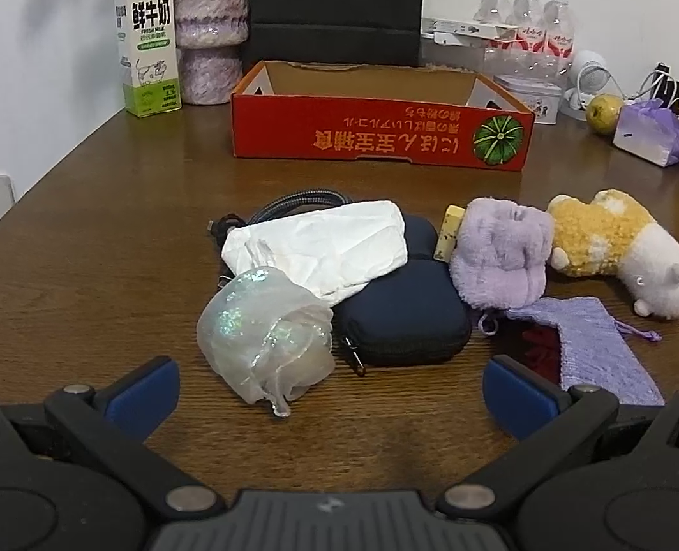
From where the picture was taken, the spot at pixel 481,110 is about 46.5cm away.
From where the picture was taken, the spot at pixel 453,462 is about 20.8cm away.
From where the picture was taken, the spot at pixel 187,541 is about 5.1cm away.
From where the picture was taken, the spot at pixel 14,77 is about 72.1cm away.
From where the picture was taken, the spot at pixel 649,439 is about 7.0cm away.
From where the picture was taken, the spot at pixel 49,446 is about 8.3cm away.
